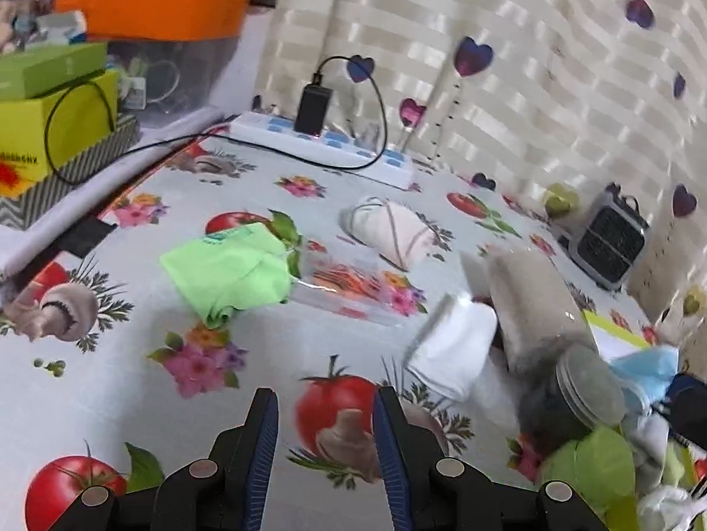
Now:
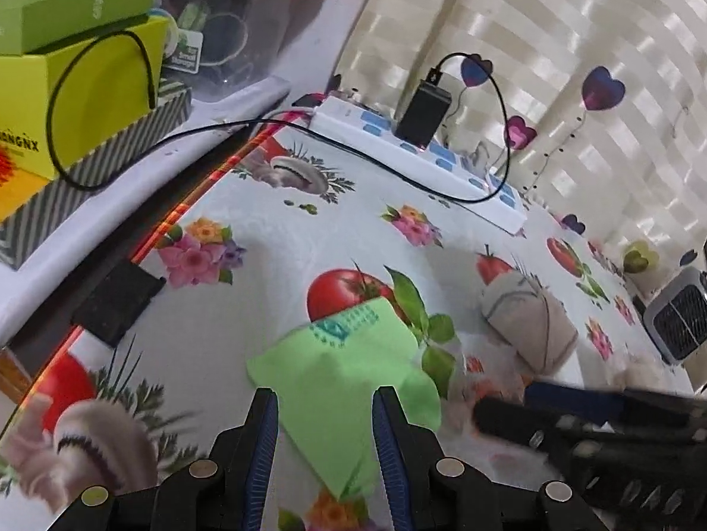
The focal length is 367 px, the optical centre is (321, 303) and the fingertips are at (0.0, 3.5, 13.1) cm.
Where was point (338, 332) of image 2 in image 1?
[218, 237]
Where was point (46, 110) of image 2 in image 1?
[43, 132]
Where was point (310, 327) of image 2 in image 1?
[201, 238]
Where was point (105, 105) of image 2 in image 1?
[79, 132]
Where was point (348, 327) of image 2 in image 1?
[226, 235]
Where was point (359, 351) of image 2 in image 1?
[232, 246]
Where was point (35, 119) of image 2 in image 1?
[34, 141]
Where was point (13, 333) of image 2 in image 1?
[22, 267]
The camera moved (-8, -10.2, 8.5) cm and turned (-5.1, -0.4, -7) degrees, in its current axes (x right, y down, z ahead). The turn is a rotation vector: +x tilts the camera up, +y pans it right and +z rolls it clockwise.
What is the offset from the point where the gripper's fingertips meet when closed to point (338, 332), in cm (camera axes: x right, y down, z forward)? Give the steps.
Same point in image 1: (218, 237)
Lens distortion: small
With the camera's turn undone = (218, 237) rotated by (5.1, 0.4, 7) degrees = (230, 191)
Shift in y = 191 - 332 = -141 px
Pixels from centre = 191 - 303 = -112 px
Depth = (focal length × move down - pixels from centre × move ahead) / shift = (367 × (-10.2) - (-112) × 8.5) / (-141) = (-3743.4 - (-952)) / (-141) = -2791.4 / (-141) = 19.8 cm
Right of the camera = (x - centre x) × depth / focal length = (338 - 321) × 19.8 / 367 = 0.9 cm
Down from the camera = (y - centre y) × depth / focal length = (332 - 303) × 19.8 / 367 = 1.6 cm
From the fingertips = (right, down, depth) - fingertips = (0.9, 1.6, 19.8) - (0.0, 3.5, 13.1) = (0.9, -1.9, 6.7) cm
If I closed now, would that point be between the fingertips? no
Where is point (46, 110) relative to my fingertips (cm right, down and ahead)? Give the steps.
Same point in image 1: (43, 132)
Lens distortion: too large to triangulate
Depth ≈ 15.8 cm
Right of the camera ≈ -17.5 cm
Down from the camera ≈ -12.2 cm
From the fingertips = (right, down, depth) - fingertips = (-17.5, -12.2, 15.8) - (0.0, 3.5, 13.1) = (-17.5, -15.7, 2.7) cm
If I closed now, would that point be between the fingertips? no
